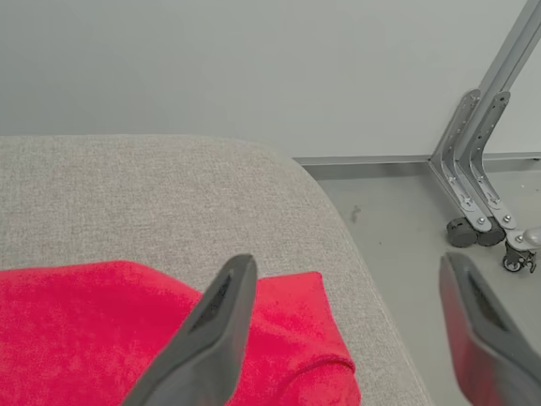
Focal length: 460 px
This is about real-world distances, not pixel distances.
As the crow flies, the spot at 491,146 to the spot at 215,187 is 81.7 centimetres.
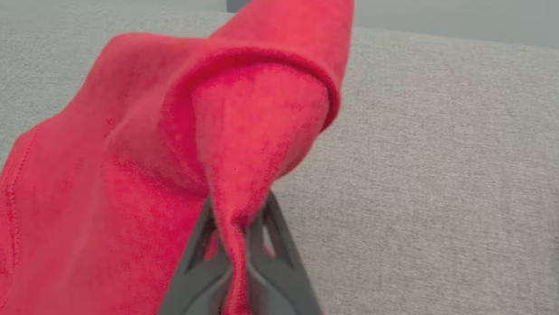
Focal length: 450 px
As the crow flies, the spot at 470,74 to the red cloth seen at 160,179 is 28.4 centimetres.
